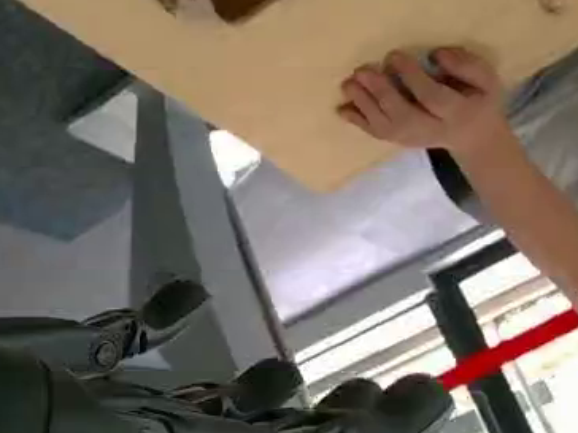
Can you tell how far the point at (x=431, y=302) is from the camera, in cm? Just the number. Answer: 371.2
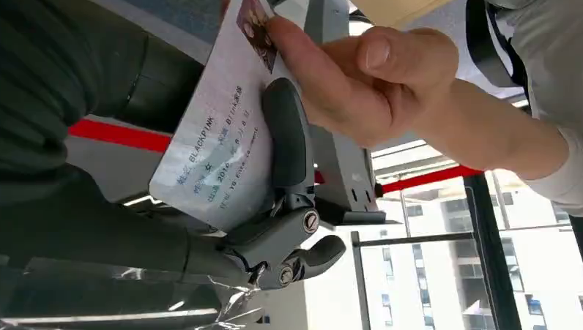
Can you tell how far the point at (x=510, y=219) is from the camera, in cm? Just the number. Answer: 288.5
